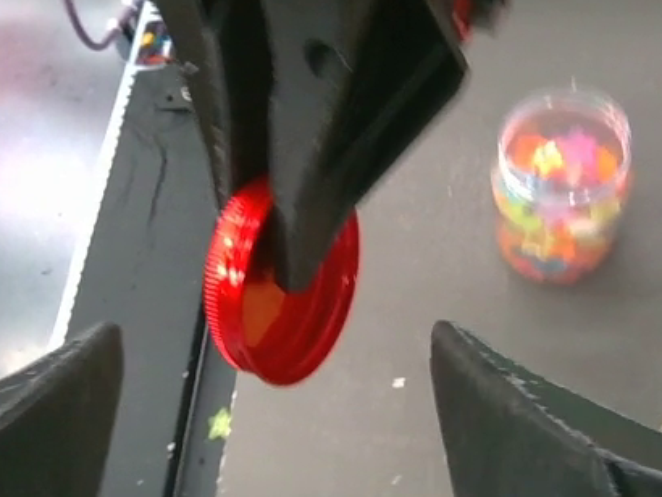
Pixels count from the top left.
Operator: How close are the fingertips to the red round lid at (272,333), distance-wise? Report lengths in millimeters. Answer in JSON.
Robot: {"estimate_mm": 32}
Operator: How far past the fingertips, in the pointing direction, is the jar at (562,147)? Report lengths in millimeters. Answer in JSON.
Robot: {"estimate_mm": 199}
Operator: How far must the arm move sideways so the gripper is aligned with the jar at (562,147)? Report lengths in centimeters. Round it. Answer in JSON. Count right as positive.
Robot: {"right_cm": 16}
